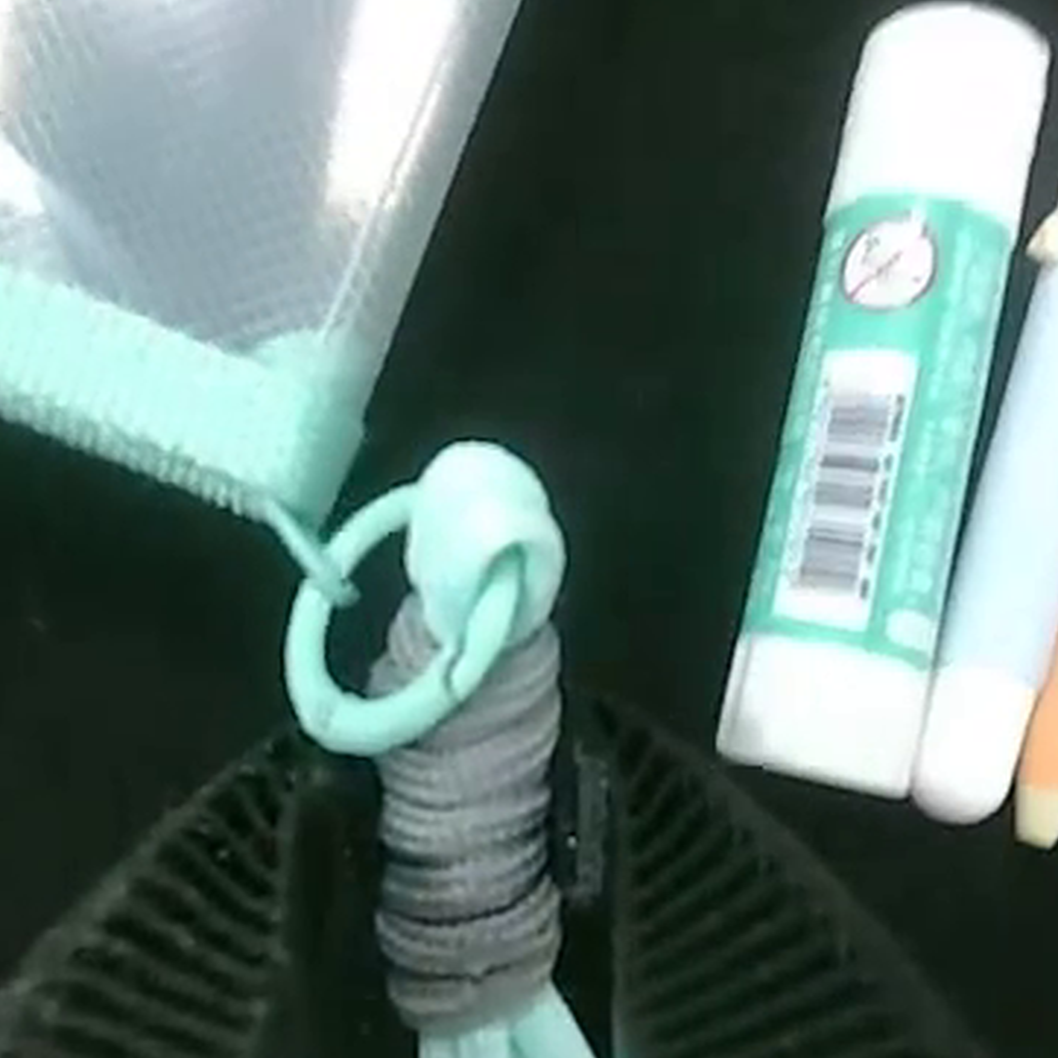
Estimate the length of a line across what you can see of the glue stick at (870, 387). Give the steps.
Actual span ≈ 1.9 cm
Edge pixels: (796, 372), (979, 409)
Apparent span = √((979 - 796)² + (409 - 372)²) = 187 px
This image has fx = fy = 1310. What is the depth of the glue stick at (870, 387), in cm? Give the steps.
Depth = focal length × actual span / apparent span = 1310 × 1.9 / 187 = 13.3 cm
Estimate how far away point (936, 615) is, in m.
0.139
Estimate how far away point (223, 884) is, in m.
0.105
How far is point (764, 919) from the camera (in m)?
0.103
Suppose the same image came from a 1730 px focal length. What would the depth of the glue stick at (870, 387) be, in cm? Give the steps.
Depth = focal length × actual span / apparent span = 1730 × 1.9 / 187 = 17.6 cm
